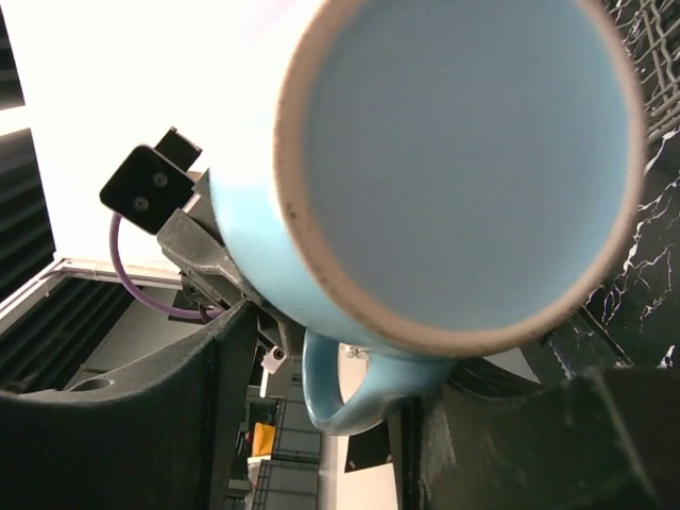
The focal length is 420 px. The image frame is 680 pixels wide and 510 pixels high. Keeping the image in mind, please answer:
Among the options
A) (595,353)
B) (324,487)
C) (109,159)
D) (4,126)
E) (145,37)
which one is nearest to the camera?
(595,353)

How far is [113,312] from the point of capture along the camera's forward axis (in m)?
3.42

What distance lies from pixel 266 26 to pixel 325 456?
91.12 inches

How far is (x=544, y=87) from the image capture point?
60 millimetres

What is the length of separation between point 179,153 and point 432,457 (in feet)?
0.76

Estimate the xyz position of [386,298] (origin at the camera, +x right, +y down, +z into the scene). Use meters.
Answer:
(0.006, 0.005, 0.057)

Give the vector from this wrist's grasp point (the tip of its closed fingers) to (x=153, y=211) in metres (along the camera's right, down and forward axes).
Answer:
(-0.103, -0.045, 0.097)

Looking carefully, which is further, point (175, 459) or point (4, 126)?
point (4, 126)

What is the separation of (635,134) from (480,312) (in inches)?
1.38

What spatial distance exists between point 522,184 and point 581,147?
0.01m

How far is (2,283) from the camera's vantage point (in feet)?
8.05

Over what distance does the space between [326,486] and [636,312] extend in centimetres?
226.9

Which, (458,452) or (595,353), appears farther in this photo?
(595,353)

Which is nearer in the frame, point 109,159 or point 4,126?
point 109,159

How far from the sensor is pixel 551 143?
61mm

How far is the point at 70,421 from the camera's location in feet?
0.14

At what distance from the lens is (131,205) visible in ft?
0.79

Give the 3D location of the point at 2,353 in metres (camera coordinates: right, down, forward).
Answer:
(-2.080, 0.580, 2.543)

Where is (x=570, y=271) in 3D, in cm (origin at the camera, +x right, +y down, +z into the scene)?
(3.4, 0.2, 6.2)

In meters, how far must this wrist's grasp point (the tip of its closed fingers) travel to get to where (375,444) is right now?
1.61

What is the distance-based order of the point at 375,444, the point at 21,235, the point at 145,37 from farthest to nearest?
the point at 21,235
the point at 375,444
the point at 145,37

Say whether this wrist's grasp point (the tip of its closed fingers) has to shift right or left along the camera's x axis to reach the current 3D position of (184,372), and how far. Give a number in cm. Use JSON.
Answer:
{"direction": "left", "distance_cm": 2.2}

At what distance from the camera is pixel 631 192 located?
0.06 metres

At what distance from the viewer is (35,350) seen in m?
2.76

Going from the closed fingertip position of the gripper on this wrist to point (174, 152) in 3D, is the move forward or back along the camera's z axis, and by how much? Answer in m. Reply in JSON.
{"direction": "forward", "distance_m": 0.099}

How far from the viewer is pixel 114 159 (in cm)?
85.1

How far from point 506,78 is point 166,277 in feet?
3.25
